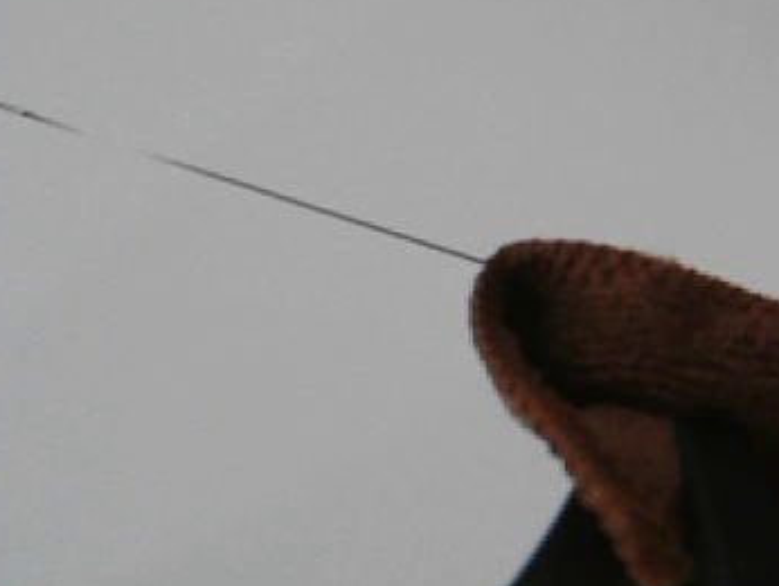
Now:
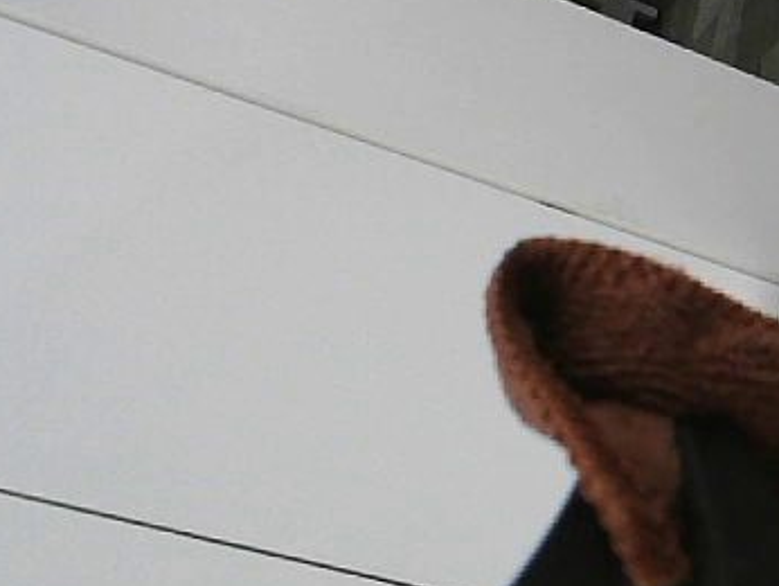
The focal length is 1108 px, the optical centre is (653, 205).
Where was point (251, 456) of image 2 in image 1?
[548, 200]
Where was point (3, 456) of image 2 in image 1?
[345, 185]
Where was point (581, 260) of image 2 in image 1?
moved
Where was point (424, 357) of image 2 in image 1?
[698, 122]
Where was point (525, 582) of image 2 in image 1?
on the gripper
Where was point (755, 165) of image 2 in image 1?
out of view
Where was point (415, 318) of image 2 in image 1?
[689, 86]
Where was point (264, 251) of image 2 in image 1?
[554, 16]
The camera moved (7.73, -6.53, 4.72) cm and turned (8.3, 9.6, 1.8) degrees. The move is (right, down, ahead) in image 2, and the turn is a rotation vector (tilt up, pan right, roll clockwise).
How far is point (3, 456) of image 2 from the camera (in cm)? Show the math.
In image 1: (345, 185)
Lens distortion: too large to triangulate
Estimated depth ≈ 90.5 cm
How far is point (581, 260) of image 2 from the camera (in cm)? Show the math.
In image 1: it moved, so can't triangulate
Estimated depth ≈ 11.5 cm
